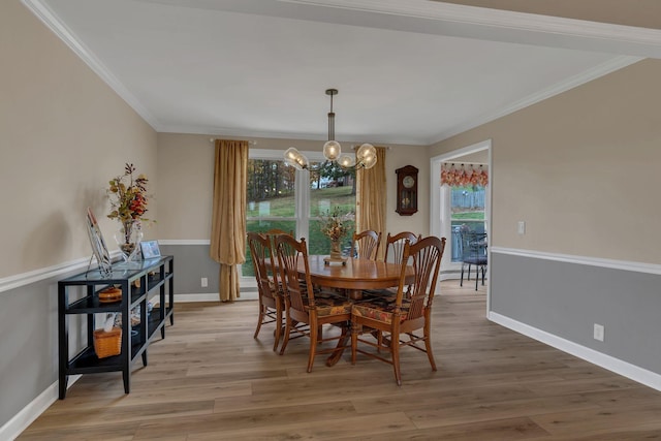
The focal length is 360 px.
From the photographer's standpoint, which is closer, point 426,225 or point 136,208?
point 136,208

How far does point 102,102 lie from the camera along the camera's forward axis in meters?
3.06

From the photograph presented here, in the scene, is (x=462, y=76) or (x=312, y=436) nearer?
(x=312, y=436)

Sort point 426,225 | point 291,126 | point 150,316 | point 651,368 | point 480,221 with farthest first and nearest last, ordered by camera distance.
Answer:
1. point 480,221
2. point 426,225
3. point 291,126
4. point 150,316
5. point 651,368

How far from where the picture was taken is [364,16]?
1672 millimetres

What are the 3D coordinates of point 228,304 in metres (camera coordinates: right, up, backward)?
(-1.37, -1.13, -4.91)

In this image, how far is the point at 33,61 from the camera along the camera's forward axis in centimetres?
207

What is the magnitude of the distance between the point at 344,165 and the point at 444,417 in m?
2.44

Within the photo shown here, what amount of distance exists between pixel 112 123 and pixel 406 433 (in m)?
3.38

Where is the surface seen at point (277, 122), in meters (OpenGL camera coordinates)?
(-0.67, 1.24, -4.61)

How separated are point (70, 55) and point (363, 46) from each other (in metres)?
2.02

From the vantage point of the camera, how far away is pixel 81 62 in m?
2.66

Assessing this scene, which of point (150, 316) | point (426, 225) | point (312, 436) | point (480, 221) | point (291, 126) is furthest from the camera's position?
point (480, 221)

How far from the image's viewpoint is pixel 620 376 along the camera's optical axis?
2.78 m

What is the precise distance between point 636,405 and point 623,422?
31 cm

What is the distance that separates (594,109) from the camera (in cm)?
305

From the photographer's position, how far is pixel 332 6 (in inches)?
63.1

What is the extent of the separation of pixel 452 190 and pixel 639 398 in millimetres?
4900

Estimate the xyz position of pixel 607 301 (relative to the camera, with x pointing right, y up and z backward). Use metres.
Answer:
(2.23, -0.65, -2.94)

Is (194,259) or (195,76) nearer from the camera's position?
(195,76)

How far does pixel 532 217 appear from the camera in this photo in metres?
3.69

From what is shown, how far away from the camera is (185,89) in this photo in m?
3.47

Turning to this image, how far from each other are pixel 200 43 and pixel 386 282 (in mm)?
2155
